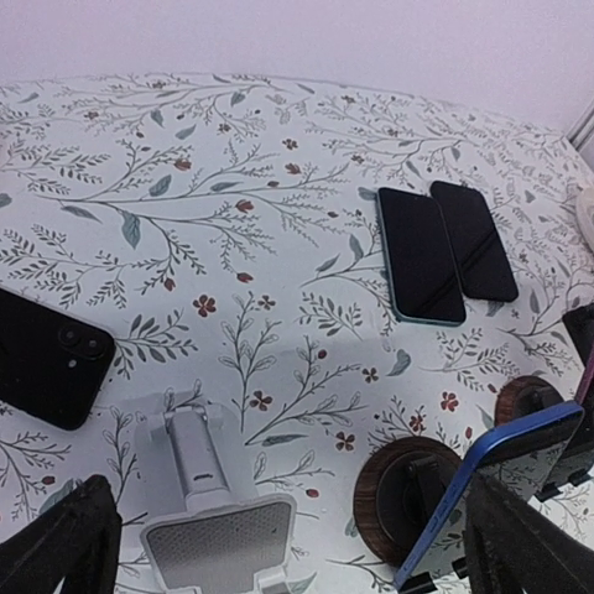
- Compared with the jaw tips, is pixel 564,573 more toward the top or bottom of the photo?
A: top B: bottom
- B
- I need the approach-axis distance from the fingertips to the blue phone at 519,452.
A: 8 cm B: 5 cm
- B
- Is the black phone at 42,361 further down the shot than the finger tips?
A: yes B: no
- B
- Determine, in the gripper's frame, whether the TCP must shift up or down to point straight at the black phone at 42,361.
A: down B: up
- A
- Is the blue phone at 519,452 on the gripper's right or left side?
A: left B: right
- B
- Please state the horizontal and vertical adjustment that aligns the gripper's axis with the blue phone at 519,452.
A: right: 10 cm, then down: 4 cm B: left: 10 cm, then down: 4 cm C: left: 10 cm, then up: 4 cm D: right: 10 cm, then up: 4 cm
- A
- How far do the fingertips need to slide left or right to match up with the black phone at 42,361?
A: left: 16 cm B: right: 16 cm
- A
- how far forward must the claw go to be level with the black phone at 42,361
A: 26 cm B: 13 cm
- B
